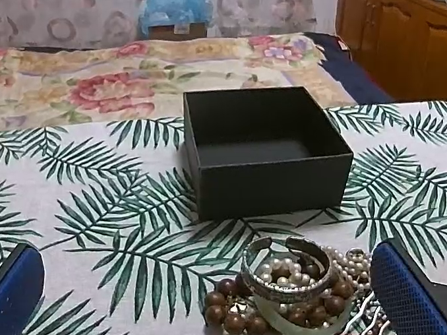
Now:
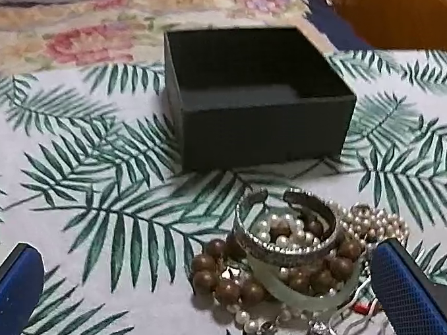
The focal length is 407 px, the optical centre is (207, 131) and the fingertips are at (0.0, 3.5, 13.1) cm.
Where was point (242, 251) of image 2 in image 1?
[248, 289]
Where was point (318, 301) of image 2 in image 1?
[313, 333]
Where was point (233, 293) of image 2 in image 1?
[239, 325]
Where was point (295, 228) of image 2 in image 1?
[293, 270]
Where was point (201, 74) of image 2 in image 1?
[216, 131]
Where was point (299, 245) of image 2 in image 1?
[296, 285]
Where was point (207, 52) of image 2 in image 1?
[221, 111]
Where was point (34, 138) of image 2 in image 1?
[66, 186]
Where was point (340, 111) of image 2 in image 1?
[340, 167]
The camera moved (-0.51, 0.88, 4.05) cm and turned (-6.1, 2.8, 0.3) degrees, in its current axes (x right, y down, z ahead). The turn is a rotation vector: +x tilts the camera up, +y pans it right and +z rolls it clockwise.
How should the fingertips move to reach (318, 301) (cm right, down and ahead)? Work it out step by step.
Same point in image 1: (313, 333)
Lens distortion: too large to triangulate
Estimated depth ≈ 19.7 cm
Right of the camera ≈ 5.9 cm
Down from the camera ≈ 9.1 cm
Offset = (right, down, depth) − fingertips = (5.9, 9.1, 19.7) − (0.0, 3.5, 13.1) = (5.9, 5.6, 6.6) cm
Would closing now pinch that exact spot? no
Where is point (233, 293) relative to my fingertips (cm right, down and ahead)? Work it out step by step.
Same point in image 1: (239, 325)
Lens distortion: too large to triangulate
Estimated depth ≈ 20.0 cm
Right of the camera ≈ 1.3 cm
Down from the camera ≈ 8.5 cm
Offset = (right, down, depth) − fingertips = (1.3, 8.5, 20.0) − (0.0, 3.5, 13.1) = (1.3, 5.0, 6.9) cm
Would closing now pinch that exact spot? no
